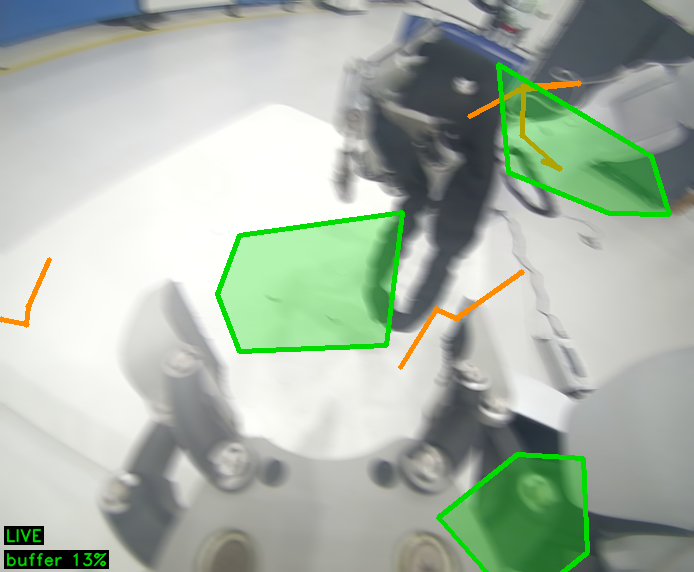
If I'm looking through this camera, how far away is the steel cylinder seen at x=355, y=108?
The distance from the camera to the steel cylinder seen at x=355, y=108 is 0.128 meters.
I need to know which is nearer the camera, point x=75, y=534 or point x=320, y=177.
In the depth comparison of point x=75, y=534 and point x=320, y=177, the closer one is point x=75, y=534.
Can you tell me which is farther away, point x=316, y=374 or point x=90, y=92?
In terms of distance to the camera, between point x=316, y=374 and point x=90, y=92 the larger belongs to point x=90, y=92.
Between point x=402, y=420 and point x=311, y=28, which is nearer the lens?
Between point x=402, y=420 and point x=311, y=28, the nearer to the camera turns out to be point x=402, y=420.
